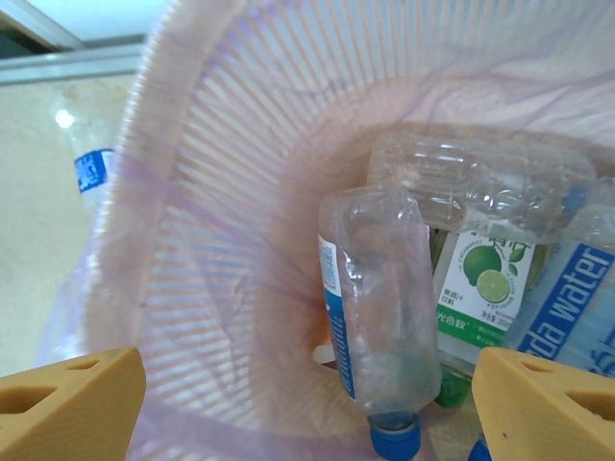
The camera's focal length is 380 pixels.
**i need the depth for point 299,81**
17.2 centimeters

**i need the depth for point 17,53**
65.9 centimeters

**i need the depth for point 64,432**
6.6 centimeters

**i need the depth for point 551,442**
6.6 centimeters

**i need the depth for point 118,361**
8.3 centimeters

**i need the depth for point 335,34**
15.6 centimeters

